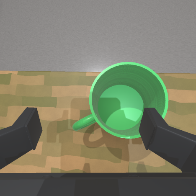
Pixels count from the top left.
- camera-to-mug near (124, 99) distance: 254 mm
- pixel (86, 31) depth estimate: 1111 mm
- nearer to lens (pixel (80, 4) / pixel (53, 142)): pixel (53, 142)
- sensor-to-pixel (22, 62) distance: 1110 mm
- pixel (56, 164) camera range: 248 mm
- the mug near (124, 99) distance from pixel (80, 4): 1198 mm
